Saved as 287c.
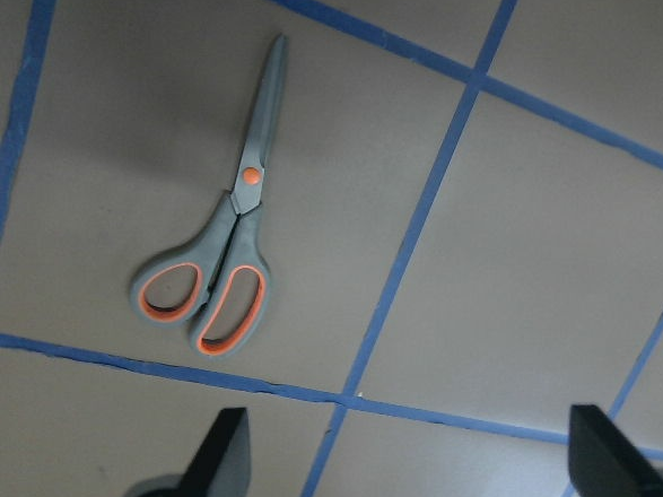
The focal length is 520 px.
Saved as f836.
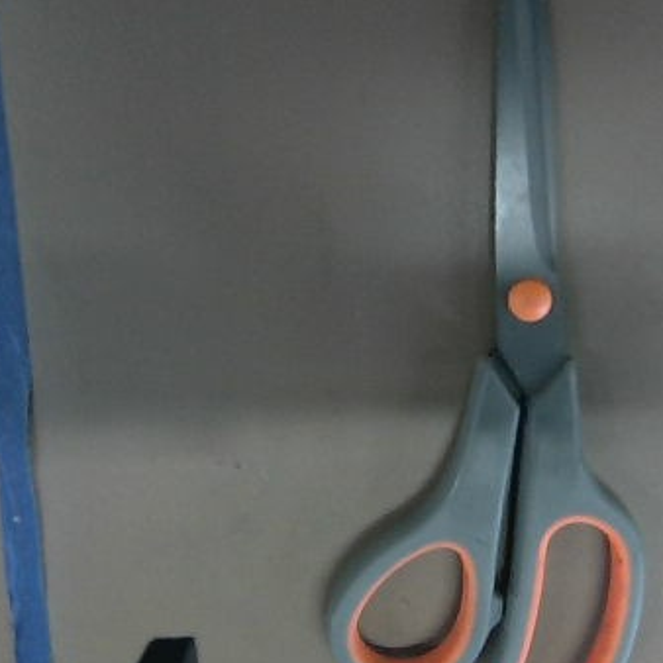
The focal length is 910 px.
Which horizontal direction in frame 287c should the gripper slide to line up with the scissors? left
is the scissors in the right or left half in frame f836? right
